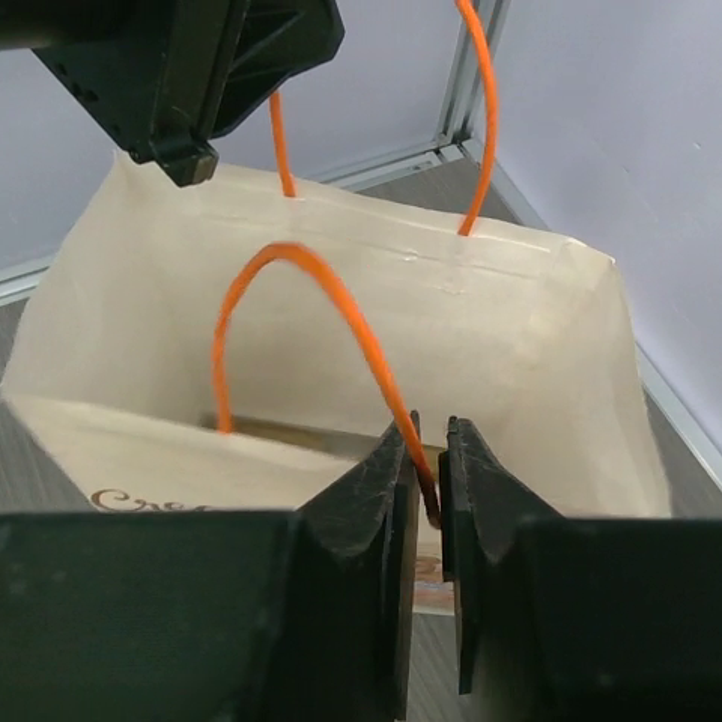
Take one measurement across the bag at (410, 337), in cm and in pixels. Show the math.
Real size ~ 22.2 cm
Edges: (17, 333), (633, 340)
Size in pixels = sqrt((633 - 17)**2 + (340 - 333)**2) = 616 px
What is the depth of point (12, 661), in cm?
2.9
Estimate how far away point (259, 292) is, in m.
0.303
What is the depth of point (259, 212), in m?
0.243
